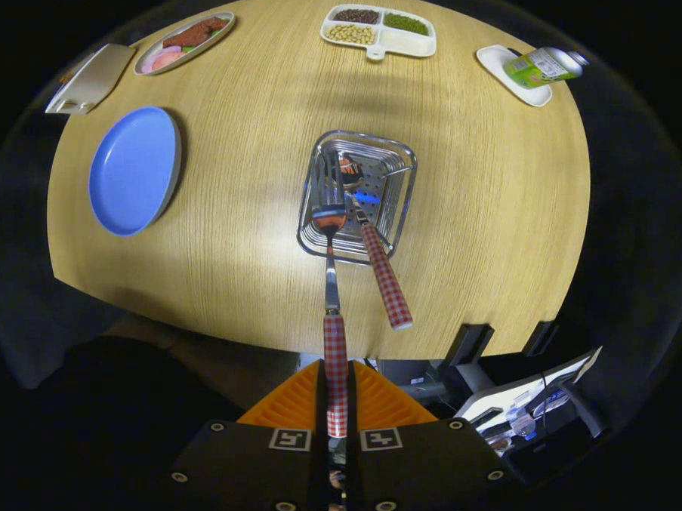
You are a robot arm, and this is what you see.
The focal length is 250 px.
Find the depth of the wood-grain tabletop at [226, 232]. No need to be exact.
Depth: 27 centimetres.
Please tell me the depth of the matching checked spoon at [377, 258] as seen from the camera. No need to be exact.
The matching checked spoon at [377, 258] sits about 15 centimetres away.
What's the range from the camera to the spot at pixel [408, 140]? No need to be exact.
I'd say 23 centimetres.
Guess how far the spot at pixel [351, 332] is from the lens. No need to be exact.
The spot at pixel [351, 332] sits about 29 centimetres away.
What distance separates the spot at pixel [239, 236] from the camera? No need to be exact.
27 centimetres, roughly.
From the camera, how far is the spot at pixel [523, 190]? No need to be exact.
24 centimetres or so.
